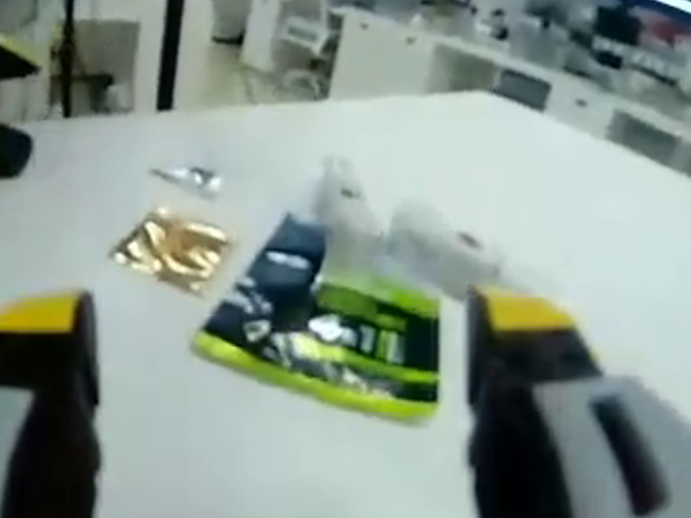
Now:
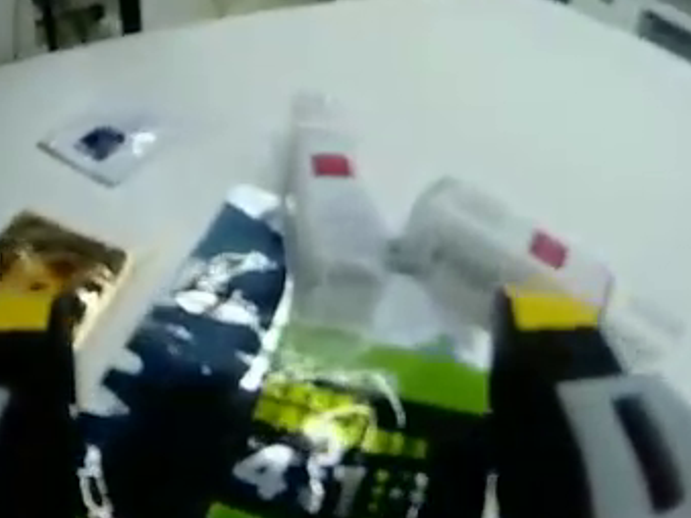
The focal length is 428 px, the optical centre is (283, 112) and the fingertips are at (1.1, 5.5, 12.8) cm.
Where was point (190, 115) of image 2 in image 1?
[253, 165]
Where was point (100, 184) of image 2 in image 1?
[203, 196]
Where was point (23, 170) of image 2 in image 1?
[145, 184]
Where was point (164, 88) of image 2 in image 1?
[230, 149]
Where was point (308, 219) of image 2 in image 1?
[343, 214]
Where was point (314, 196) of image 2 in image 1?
[346, 205]
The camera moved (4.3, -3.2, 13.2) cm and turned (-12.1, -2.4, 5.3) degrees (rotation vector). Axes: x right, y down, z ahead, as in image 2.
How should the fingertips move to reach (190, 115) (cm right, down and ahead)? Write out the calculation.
In image 1: (253, 165)
Lens distortion: small
Without the rotation = (253, 165) rotated by (12.1, 2.4, -5.3) degrees = (272, 76)
Parallax in x = 272 − 190 = 82 px
Pixels from centre = 272 − 283 = -11 px
Depth = (focal length × move right − pixels from centre × move ahead) / parallax = (428 × 4.3 − (-11) × 13.2) / 82 = (1840.4 − (-145.2)) / 82 = 1985.6 / 82 = 24.2 cm
Right of the camera = (x − centre x) × depth / focal length = (190 − 283) × 24.2 / 428 = -5.3 cm
Down from the camera = (y − centre y) × depth / focal length = (115 − 112) × 24.2 / 428 = 0.2 cm
From the fingertips = (right, down, depth) − fingertips = (-5.3, 0.2, 24.2) − (1.1, 5.5, 12.8) = (-6.4, -5.3, 11.4) cm
Between the fingers? no
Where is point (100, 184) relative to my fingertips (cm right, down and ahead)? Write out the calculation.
In image 1: (203, 196)
Lens distortion: too large to triangulate
Depth ≈ 18.5 cm
Right of the camera ≈ -8.5 cm
Down from the camera ≈ 3.4 cm
From the fingertips = (right, down, depth) − fingertips = (-8.5, 3.4, 18.5) − (1.1, 5.5, 12.8) = (-9.6, -2.1, 5.7) cm
Between the fingers? no
